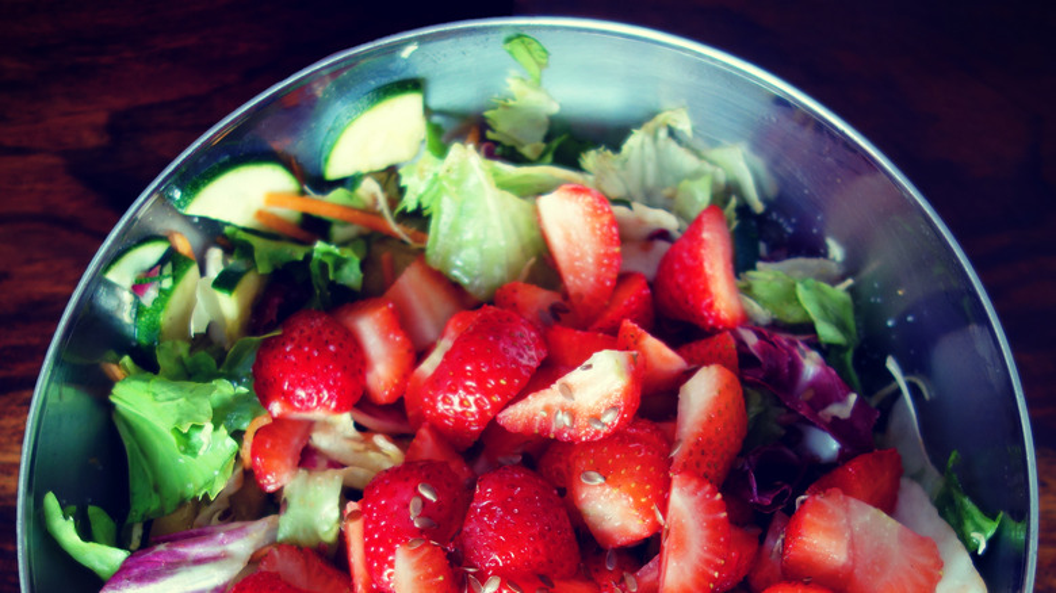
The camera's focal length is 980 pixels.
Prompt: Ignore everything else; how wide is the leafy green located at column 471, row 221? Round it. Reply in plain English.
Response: I'd estimate 1 inch.

